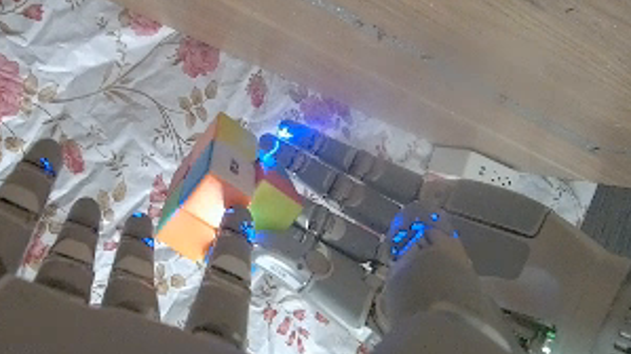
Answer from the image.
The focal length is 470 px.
Taking 1000 millimeters as the threshold, is pixel (197, 83) beyond it from the camera?
=> nope
Of pixel (340, 119) and pixel (72, 9), which one is farther from the camera?
=> For pixel (72, 9) versus pixel (340, 119), the deeper object is pixel (340, 119).
What depth would a depth sensor at the camera report for pixel (70, 138)? Roughly is fine.
=> Along the camera's viewing axis, pixel (70, 138) is 527 millimeters out.
